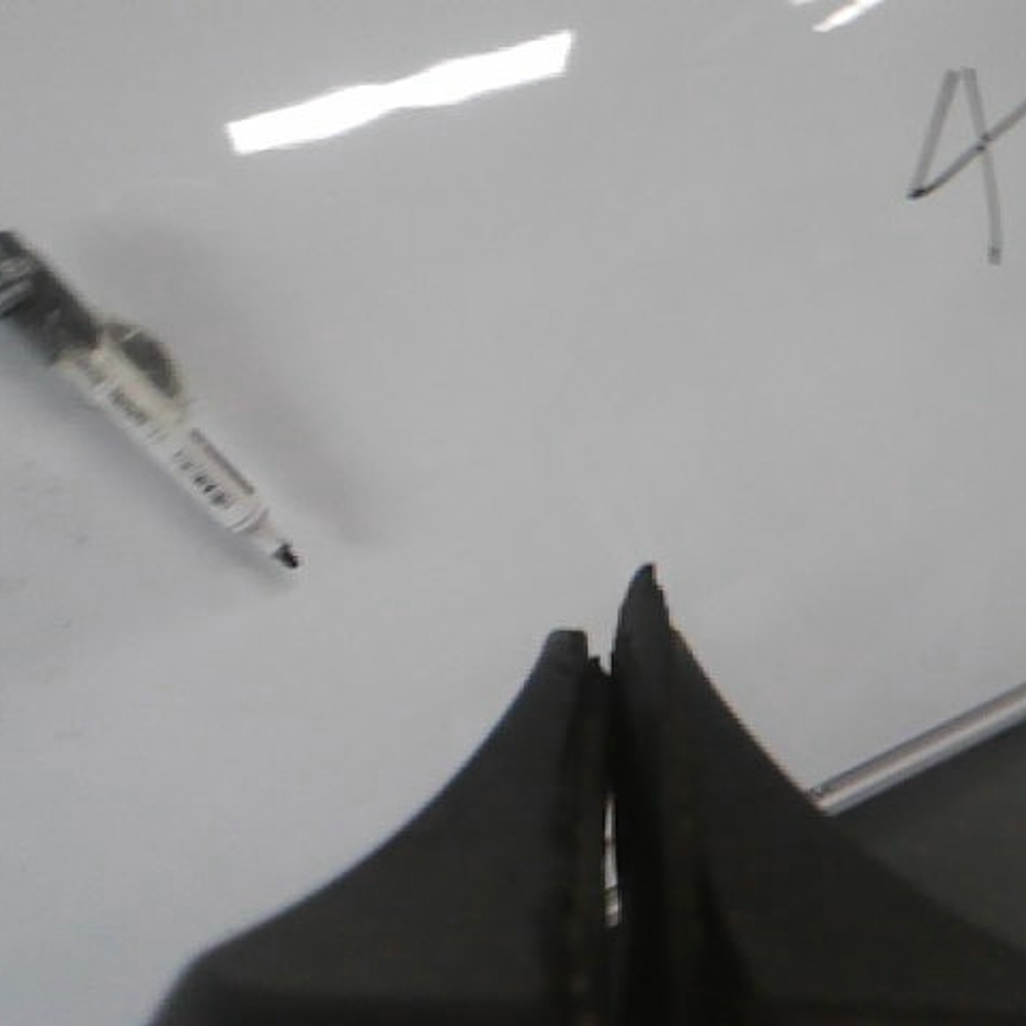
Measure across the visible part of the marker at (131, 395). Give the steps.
Actual size ≈ 2.6 cm
Opposite edges: (111, 418), (167, 357)
Size in pixels = sqrt((167 - 111)^2 + (418 - 357)^2) = 83 px
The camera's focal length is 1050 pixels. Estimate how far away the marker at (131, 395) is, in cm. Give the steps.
Distance from the camera = focal length * actual size / size in pixels = 1050 * 2.6 / 83 = 32.9 cm
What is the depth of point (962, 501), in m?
0.471
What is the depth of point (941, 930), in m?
0.065
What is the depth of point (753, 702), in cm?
45.5
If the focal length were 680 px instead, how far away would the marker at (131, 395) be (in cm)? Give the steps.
Distance from the camera = focal length * actual size / size in pixels = 680 * 2.6 / 83 = 21.3 cm
